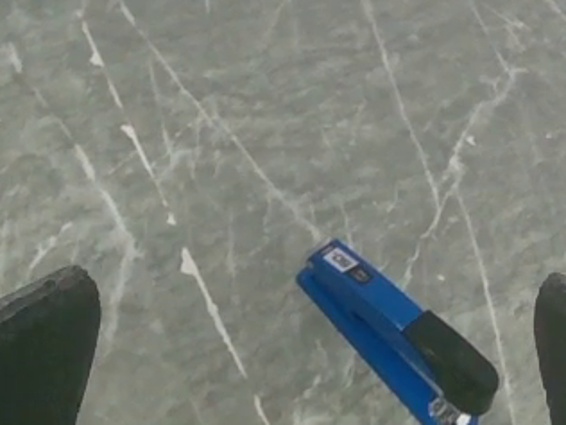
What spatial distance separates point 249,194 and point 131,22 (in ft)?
0.624

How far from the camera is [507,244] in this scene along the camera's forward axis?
58.3 cm

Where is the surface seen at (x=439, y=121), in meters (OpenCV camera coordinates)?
(0.133, -0.077, 0.644)

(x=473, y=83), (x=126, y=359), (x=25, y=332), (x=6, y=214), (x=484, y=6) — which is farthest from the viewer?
(x=484, y=6)

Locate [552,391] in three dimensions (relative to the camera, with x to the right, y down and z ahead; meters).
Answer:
(0.048, 0.032, 0.134)

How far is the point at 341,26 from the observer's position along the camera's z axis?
687mm

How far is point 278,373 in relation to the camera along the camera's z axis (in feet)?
1.618

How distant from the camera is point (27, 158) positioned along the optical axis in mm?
551

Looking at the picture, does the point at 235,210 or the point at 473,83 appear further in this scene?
the point at 473,83

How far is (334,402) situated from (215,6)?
0.361m

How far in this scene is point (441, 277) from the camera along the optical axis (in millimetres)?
555

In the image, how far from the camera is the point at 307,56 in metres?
0.657

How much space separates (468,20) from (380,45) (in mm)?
107

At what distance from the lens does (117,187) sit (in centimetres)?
55.1

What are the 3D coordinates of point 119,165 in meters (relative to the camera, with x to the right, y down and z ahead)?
(-0.115, -0.034, 0.562)

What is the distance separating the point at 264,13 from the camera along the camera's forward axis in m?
0.678

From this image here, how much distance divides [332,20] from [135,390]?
376 millimetres

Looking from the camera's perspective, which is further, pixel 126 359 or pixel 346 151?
pixel 346 151

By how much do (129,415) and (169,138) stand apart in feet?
0.688

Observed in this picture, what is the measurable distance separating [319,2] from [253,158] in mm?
197

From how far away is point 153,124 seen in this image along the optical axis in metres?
0.588

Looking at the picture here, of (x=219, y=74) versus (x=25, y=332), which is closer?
(x=25, y=332)

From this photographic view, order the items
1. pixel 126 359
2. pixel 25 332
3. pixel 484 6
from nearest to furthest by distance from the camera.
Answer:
pixel 25 332, pixel 126 359, pixel 484 6
